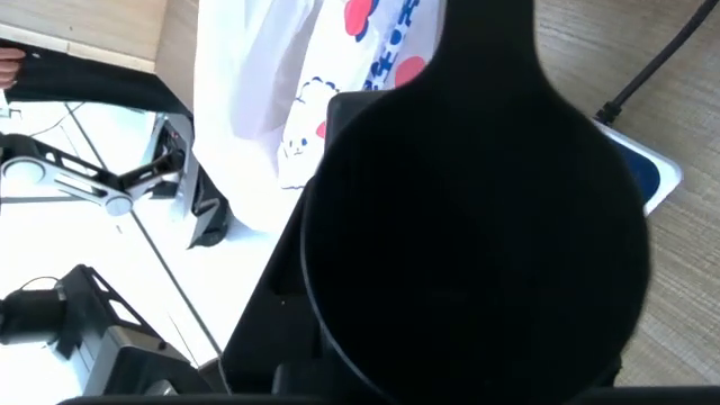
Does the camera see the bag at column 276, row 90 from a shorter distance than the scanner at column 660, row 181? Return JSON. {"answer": false}
